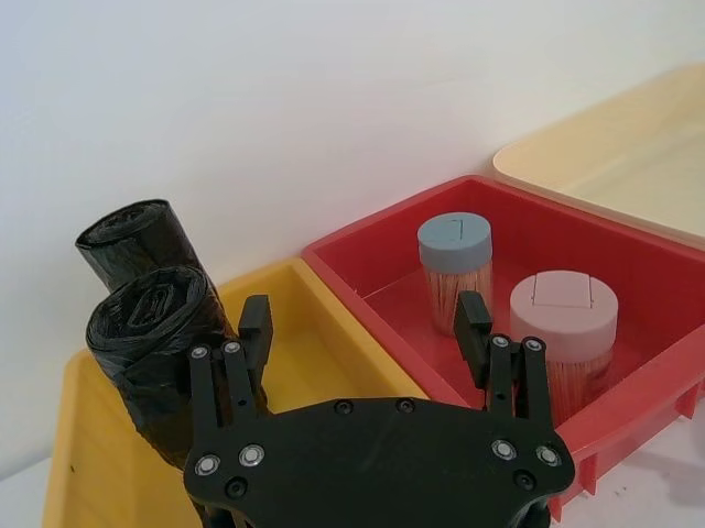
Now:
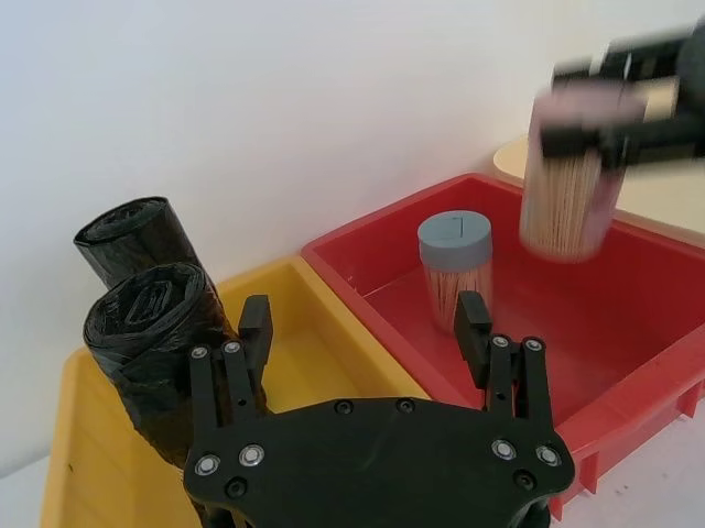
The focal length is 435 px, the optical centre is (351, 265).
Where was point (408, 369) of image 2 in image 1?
[408, 370]
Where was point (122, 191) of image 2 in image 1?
[123, 194]
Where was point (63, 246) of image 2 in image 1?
[64, 248]
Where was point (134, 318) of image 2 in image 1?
[137, 321]
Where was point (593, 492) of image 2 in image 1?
[592, 493]
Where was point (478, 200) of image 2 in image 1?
[478, 202]
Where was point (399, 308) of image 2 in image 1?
[399, 309]
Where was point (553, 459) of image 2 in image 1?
on the gripper
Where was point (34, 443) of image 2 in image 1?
[36, 445]
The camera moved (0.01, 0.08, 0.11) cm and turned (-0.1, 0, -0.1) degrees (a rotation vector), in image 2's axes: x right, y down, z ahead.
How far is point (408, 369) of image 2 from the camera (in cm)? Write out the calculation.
Same point in image 1: (408, 370)
Lens distortion: small
With the camera's turn undone = (408, 370) rotated by (0.1, 0, 0.1) degrees = (408, 369)
Disparity in x = 408 - 408 = 0 px, too small to triangulate
Depth by eye ~ 22.1 cm
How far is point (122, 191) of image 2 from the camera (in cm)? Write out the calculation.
Same point in image 1: (123, 194)
Lens distortion: small
With the camera's turn undone = (123, 194) rotated by (0.1, 0, 0.1) degrees = (123, 193)
Disparity in y = 193 - 191 = 2 px, too small to triangulate
Depth by eye ~ 28.4 cm
